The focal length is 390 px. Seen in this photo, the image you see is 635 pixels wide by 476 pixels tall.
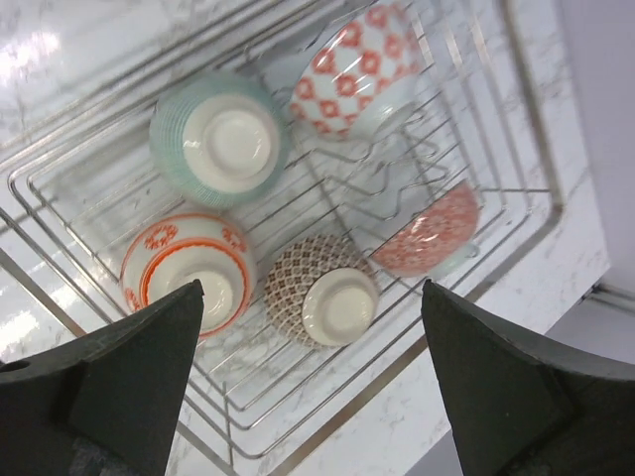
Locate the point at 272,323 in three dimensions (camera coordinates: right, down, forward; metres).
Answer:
(-0.042, 0.081, 0.372)

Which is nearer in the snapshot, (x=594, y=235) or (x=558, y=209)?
(x=558, y=209)

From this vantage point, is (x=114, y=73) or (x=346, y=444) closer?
(x=114, y=73)

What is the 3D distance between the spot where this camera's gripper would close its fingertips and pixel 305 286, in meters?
0.188

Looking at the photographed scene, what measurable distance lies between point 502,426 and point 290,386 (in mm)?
378

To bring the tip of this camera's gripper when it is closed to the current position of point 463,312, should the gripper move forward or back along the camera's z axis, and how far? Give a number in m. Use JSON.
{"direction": "back", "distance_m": 0.039}

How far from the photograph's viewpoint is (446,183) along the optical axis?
1.539 feet

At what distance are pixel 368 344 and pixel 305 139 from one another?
25.4 cm

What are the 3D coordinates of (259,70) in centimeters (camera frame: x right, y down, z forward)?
(-5.1, -15.2, 35.0)

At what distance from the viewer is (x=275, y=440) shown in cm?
44.4

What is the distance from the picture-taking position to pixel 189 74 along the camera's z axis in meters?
0.327

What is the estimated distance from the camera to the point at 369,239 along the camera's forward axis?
439 mm

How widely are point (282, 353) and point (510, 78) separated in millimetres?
430

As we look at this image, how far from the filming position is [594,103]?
1.702 ft

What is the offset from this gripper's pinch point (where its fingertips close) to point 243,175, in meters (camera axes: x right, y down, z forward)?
(-0.050, -0.067, 0.131)

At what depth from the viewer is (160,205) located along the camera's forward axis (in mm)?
339

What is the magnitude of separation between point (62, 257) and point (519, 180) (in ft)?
1.751

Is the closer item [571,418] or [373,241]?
[571,418]

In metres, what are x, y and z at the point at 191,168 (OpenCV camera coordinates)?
(-0.089, -0.051, 0.278)

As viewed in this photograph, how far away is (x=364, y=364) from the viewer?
47.5 centimetres

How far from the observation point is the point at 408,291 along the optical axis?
1.573 feet

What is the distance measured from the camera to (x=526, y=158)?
0.518m

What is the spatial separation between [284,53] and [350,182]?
142 mm

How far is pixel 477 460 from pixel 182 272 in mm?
231

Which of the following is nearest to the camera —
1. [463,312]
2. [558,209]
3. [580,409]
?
[580,409]

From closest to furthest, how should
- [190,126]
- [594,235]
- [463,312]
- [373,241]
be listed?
[463,312] → [190,126] → [373,241] → [594,235]

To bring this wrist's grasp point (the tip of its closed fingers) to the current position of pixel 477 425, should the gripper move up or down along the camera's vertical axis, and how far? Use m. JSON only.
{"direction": "down", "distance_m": 0.028}
